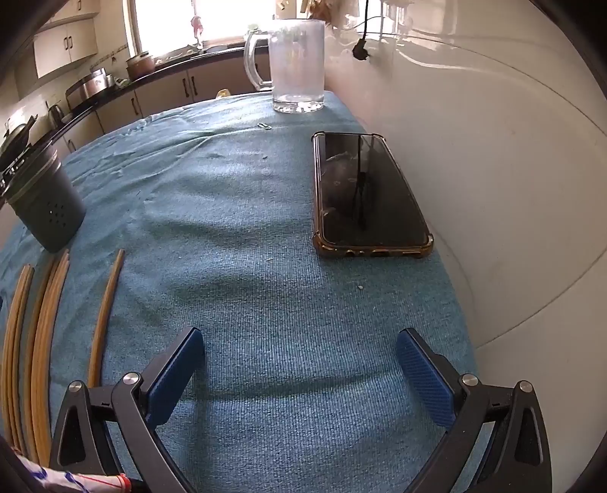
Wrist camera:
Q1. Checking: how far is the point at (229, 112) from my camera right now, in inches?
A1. 11.8 inches.

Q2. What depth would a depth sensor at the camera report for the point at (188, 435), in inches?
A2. I'd estimate 3.2 inches.

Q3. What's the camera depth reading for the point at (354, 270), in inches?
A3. About 5.3 inches from the camera.

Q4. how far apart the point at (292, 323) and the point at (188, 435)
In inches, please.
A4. Close to 3.3 inches.

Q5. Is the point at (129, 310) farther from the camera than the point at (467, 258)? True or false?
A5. False.

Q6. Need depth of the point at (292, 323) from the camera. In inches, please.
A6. The camera is 4.7 inches from the point at (292, 323).

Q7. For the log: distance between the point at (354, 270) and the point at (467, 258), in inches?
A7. Straight line: 8.2 inches.

